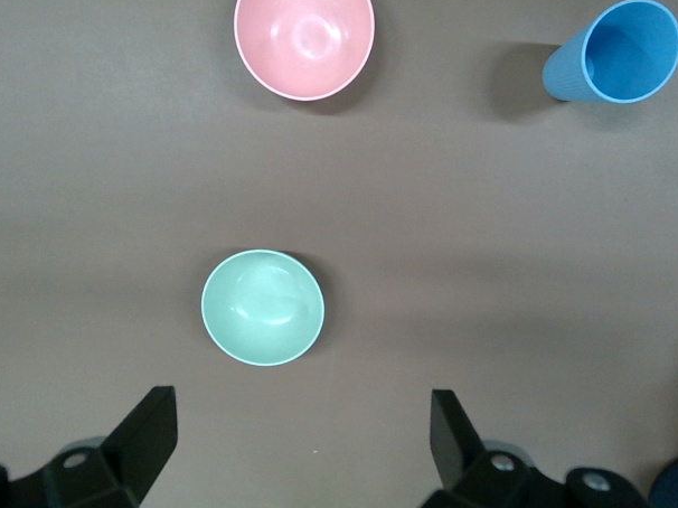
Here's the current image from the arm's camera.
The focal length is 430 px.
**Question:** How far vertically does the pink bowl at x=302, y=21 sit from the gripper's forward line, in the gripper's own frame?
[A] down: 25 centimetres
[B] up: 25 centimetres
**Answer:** [B] up: 25 centimetres

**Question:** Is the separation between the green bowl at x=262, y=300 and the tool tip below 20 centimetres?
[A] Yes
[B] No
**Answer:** [B] No

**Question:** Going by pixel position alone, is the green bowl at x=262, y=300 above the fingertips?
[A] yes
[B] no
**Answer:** [A] yes

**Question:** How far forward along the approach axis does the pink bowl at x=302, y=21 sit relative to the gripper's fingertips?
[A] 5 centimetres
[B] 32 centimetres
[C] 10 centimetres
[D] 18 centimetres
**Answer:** [B] 32 centimetres

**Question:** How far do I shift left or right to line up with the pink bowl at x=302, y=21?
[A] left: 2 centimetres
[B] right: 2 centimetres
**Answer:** [A] left: 2 centimetres

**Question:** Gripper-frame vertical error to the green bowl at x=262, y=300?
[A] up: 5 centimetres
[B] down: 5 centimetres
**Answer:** [B] down: 5 centimetres

